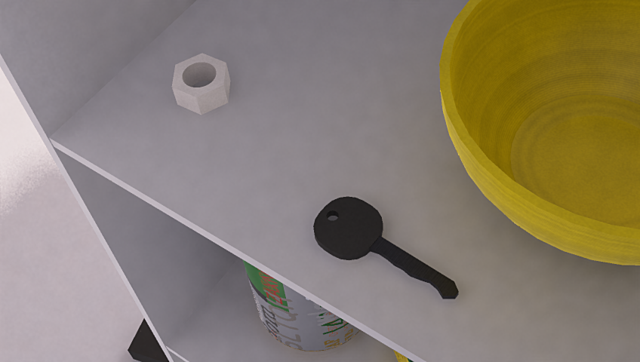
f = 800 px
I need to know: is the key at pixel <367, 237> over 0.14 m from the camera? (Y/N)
Y
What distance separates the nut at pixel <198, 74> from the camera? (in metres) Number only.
0.304
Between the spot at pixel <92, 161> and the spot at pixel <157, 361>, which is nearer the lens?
spot at pixel <92, 161>
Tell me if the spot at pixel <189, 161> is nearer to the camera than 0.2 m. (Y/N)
N
